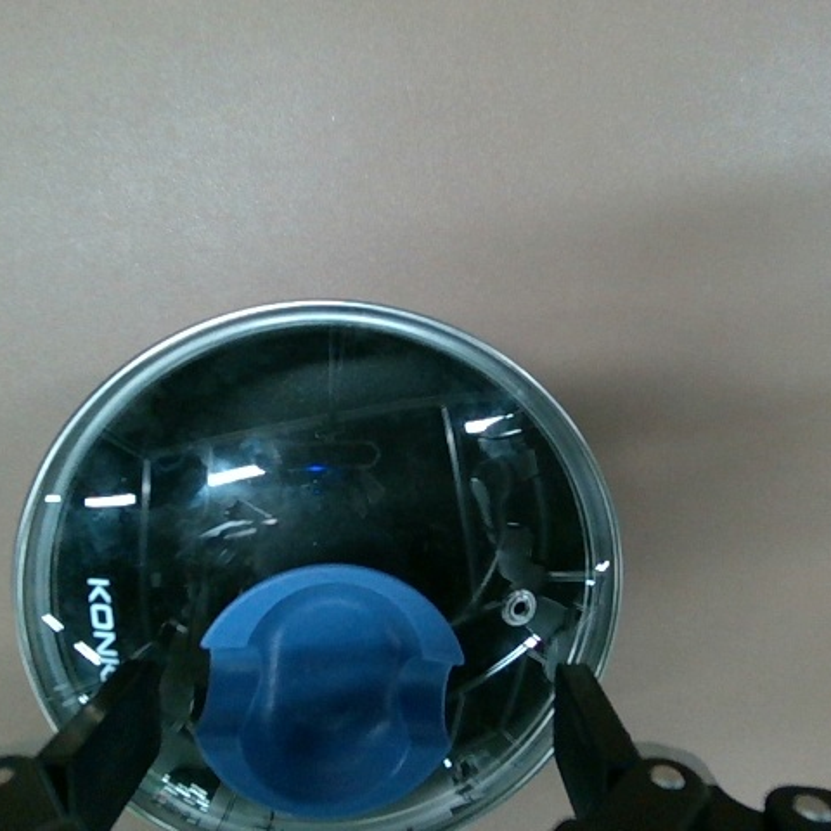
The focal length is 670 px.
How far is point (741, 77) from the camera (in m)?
0.261
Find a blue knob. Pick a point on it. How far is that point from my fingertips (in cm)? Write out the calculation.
Where the fingertips would meet: at (359, 676), depth ≈ 16.4 cm
Blue knob: at (331, 689), depth ≈ 15.0 cm
Ahead = object depth - fingertip depth = 15.0 - 16.4 = -1.4 cm
Right of the fingertips ≈ -0.5 cm
Down from the fingertips ≈ -0.2 cm
Distance = sqrt(ahead^2 + right^2 + down^2) = sqrt((-1.4)^2 + (-0.5)^2 + (-0.2)^2) = 1.5 cm
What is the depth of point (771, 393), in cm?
28.8
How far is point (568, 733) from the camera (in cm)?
13.6
